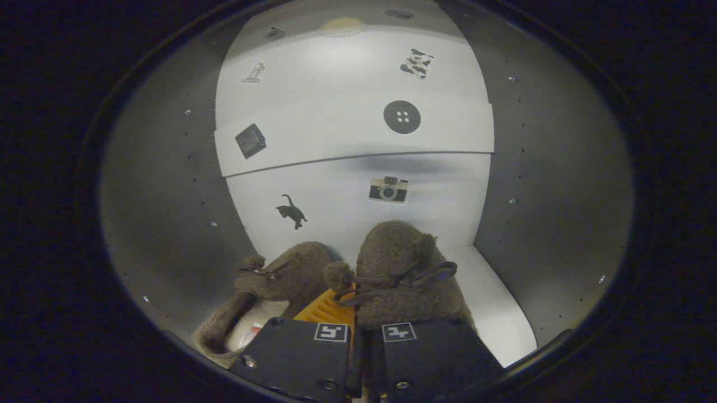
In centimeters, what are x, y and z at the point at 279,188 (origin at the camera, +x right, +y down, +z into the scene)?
(-9.8, -2.7, 19.5)

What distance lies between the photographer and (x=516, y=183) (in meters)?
0.147

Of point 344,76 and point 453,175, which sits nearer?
point 344,76

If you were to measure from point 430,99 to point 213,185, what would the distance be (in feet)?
0.886

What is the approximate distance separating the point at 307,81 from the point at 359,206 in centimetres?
17.3

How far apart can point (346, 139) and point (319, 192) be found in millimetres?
73

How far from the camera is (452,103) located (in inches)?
6.00

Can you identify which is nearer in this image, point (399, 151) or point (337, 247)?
point (399, 151)

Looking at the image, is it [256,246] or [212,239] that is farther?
[256,246]

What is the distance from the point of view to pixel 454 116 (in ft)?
0.523

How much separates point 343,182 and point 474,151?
0.159 m

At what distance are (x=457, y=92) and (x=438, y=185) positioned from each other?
0.433ft

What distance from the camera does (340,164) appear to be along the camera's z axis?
185 millimetres

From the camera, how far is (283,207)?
20.6 centimetres

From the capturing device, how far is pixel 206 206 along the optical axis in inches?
5.95

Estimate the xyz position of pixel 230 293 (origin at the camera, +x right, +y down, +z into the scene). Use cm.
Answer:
(-16.6, 12.0, 15.9)

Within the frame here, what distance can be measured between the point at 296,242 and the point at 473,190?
0.245m

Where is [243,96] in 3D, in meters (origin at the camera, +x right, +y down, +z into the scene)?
(-0.140, -0.151, 0.138)

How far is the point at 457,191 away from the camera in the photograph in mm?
203

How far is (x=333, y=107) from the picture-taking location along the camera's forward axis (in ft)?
0.513

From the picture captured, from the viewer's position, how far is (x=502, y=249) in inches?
7.08
